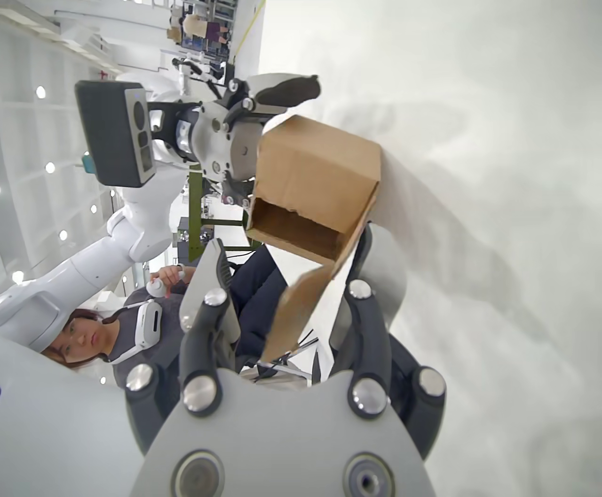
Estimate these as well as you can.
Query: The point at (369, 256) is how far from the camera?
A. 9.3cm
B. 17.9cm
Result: A.
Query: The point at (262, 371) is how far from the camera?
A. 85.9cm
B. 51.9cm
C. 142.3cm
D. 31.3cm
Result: A.
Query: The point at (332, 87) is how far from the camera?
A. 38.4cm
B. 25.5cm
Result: B.
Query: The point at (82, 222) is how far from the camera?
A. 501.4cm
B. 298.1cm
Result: A.
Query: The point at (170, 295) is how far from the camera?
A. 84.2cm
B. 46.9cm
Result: A.
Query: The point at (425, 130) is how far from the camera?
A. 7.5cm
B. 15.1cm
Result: B.
